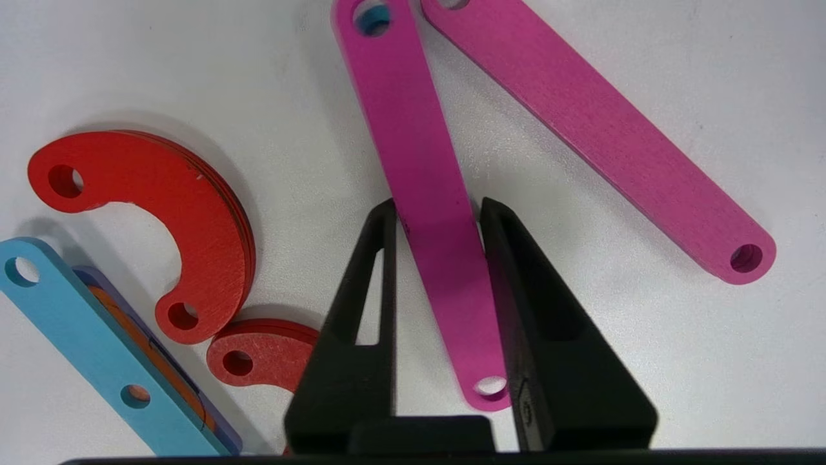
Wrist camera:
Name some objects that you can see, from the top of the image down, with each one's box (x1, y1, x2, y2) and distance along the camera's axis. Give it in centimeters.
1. red curved piece: [28, 131, 255, 344], 12.1 cm
2. light blue flat bar: [0, 238, 230, 456], 12.5 cm
3. purple flat bar: [72, 265, 243, 455], 13.1 cm
4. red curved piece: [206, 319, 319, 392], 13.3 cm

